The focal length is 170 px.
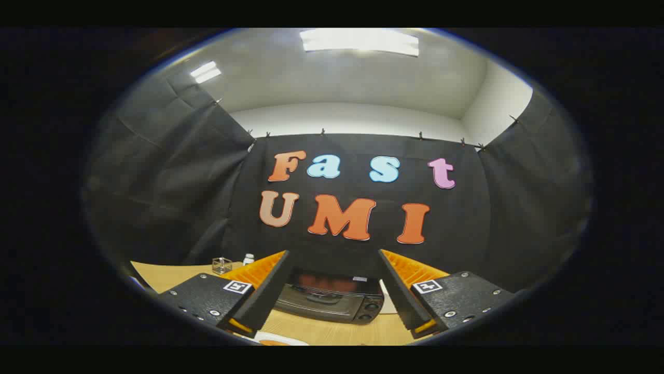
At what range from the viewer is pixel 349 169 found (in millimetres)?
1049

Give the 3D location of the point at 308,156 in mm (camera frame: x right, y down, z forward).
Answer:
(-195, -300, 1138)

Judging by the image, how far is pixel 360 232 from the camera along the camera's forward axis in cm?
91.2

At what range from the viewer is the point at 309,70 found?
5.206ft

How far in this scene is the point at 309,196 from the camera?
1.035m

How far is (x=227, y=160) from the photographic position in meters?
1.105

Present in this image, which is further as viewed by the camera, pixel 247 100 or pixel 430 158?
pixel 247 100

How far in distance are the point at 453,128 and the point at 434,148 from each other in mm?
1551

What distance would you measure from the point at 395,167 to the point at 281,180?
752 millimetres

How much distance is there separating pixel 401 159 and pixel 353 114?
4.547 feet

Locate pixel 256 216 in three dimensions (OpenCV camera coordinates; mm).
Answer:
(-562, 184, 1082)

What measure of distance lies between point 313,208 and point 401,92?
6.942 feet

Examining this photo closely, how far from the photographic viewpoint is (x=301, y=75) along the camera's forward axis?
1.662 metres

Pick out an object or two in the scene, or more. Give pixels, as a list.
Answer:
- light wood-grain table (332, 330)

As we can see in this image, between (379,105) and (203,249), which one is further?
(379,105)

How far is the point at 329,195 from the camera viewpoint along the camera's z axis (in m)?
1.012

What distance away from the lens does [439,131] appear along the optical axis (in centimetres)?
186.9

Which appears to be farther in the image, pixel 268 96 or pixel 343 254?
pixel 268 96
